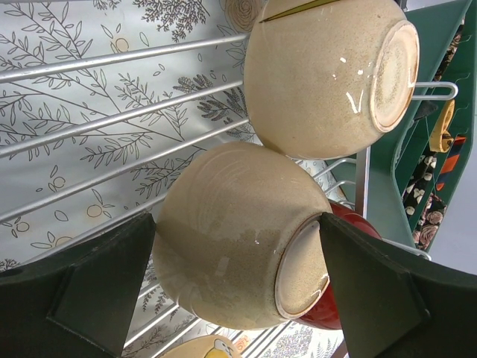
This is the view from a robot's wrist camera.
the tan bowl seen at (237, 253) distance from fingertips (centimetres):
2
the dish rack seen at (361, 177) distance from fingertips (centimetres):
17
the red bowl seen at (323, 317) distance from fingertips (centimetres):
13
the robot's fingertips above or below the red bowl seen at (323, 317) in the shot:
above
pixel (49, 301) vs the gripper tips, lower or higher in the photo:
lower
